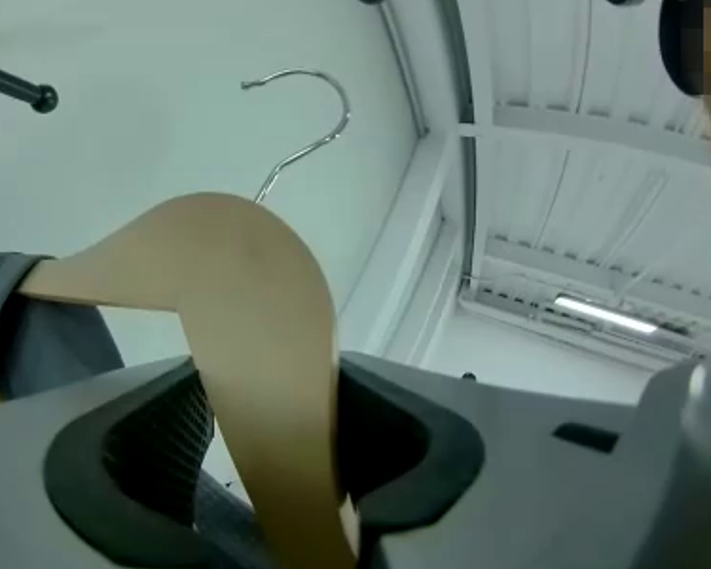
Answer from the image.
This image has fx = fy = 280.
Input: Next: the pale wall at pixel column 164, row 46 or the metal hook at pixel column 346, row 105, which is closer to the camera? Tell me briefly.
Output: Should be the pale wall.
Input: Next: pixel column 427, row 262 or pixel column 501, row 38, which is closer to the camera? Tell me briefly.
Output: Should be pixel column 501, row 38.
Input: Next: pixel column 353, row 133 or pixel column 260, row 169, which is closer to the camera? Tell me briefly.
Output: Should be pixel column 260, row 169.
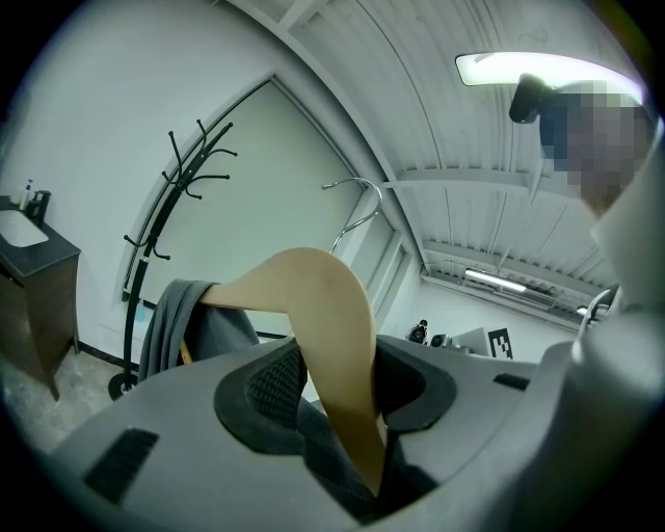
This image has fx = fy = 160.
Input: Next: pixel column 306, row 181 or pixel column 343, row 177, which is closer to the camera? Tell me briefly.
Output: Should be pixel column 306, row 181.
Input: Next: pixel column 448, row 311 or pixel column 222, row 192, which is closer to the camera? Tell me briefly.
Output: Should be pixel column 222, row 192.
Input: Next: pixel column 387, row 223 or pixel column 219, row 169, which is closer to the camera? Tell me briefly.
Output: Should be pixel column 219, row 169.
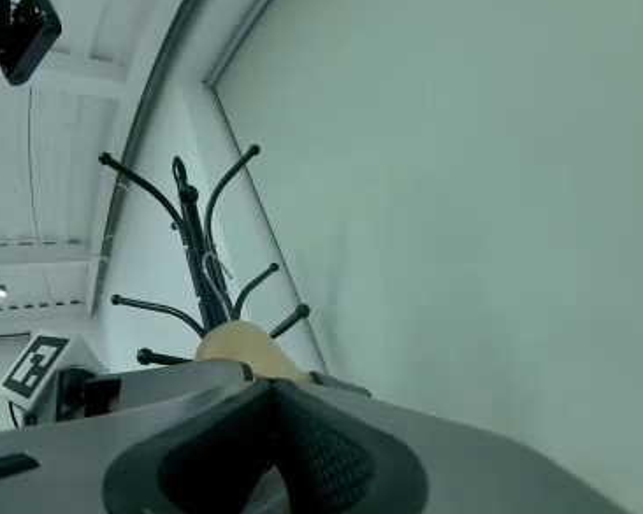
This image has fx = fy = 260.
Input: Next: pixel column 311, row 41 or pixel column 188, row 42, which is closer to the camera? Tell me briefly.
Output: Should be pixel column 311, row 41.
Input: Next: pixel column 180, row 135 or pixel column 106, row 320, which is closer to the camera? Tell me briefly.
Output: Should be pixel column 180, row 135.
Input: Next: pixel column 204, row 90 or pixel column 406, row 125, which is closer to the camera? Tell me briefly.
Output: Should be pixel column 406, row 125.
